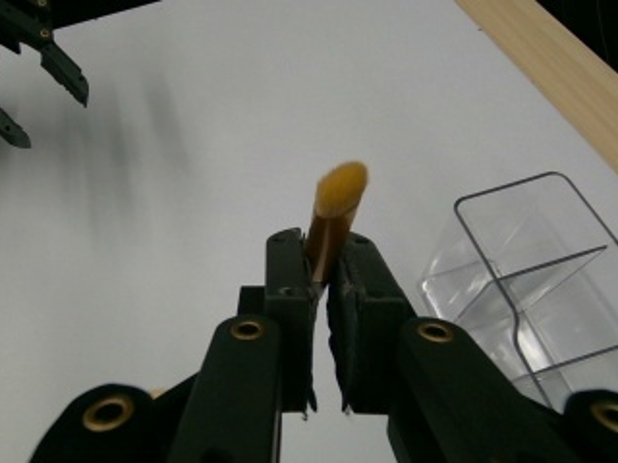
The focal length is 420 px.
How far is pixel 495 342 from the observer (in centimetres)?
21.5

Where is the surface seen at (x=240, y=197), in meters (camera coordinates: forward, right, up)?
(0.345, -0.057, 0.028)

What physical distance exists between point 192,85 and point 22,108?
17.7 cm

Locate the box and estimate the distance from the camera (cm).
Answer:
(541,280), 22.8 cm

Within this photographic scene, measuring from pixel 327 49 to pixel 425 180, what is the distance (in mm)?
183

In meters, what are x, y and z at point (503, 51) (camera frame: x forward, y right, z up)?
(0.451, 0.200, 0.188)

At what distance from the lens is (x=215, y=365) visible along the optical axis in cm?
6.3

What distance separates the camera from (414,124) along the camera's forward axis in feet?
1.237

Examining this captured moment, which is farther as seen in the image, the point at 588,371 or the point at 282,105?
the point at 282,105

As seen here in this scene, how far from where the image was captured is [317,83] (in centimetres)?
40.6

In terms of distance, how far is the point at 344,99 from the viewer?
39.5 centimetres

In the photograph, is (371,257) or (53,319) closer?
(371,257)

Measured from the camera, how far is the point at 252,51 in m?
0.434

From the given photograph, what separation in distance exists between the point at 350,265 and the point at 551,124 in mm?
358

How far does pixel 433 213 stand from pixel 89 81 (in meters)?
0.364

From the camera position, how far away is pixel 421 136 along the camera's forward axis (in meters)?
0.370

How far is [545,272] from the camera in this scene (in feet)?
0.710

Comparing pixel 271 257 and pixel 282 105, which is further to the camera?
pixel 282 105
